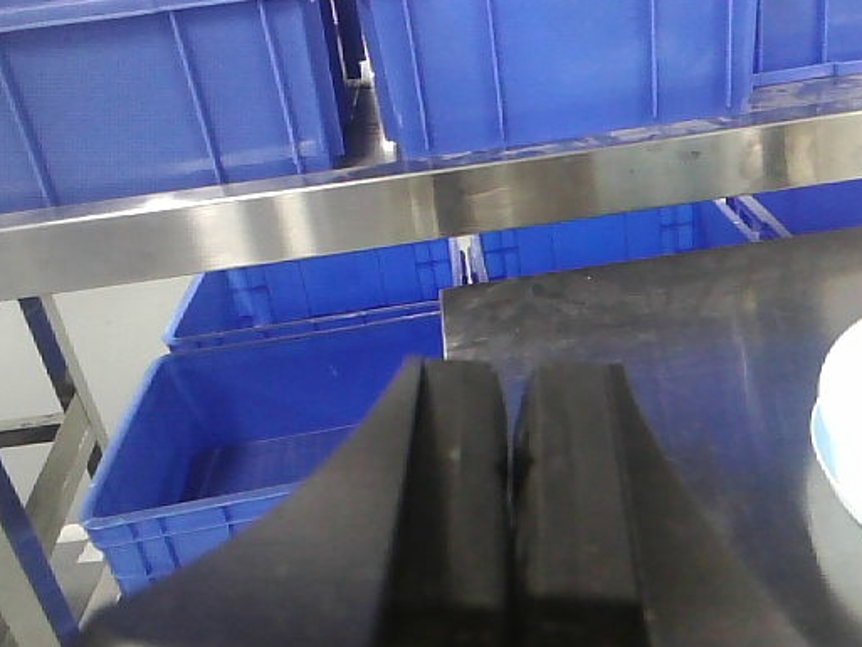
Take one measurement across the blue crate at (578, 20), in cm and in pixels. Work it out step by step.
Actual size ≈ 31.6 cm
Opposite edges: (369, 44), (755, 0)
Apparent size = √((755 - 369)² + (44 - 0)²) = 388 px
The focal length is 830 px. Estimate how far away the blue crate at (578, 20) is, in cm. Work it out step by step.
Depth = focal length × actual size / apparent size = 830 × 31.6 / 388 = 67.6 cm
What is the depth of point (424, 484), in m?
0.090
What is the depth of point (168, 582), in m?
0.067
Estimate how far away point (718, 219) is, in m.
1.330
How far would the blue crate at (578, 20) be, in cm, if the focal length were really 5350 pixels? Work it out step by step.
Depth = focal length × actual size / apparent size = 5350 × 31.6 / 388 = 435.7 cm
